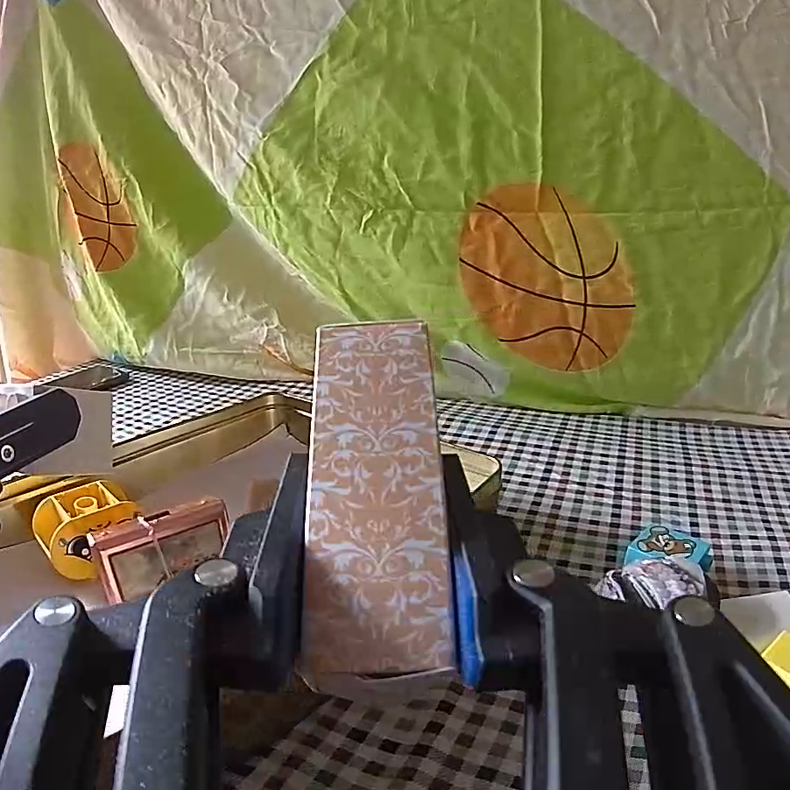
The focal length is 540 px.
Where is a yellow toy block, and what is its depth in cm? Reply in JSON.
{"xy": [77, 519], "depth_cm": 23.1}
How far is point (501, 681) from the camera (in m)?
0.064
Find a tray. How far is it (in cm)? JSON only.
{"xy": [204, 429], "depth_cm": 36.2}
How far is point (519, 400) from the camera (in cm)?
49.0
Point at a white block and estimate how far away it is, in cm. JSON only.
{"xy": [770, 617], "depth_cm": 17.0}
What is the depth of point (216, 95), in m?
0.497
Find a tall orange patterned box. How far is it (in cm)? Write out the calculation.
Location: (375, 499)
Endpoints: (306, 510), (446, 510)
Size in the image = 446 − 306 = 140 px
Actual size ≈ 2.5 cm
Depth = focal length × actual size ÷ size in the image = 540 × 2.5 ÷ 140 = 9.6 cm
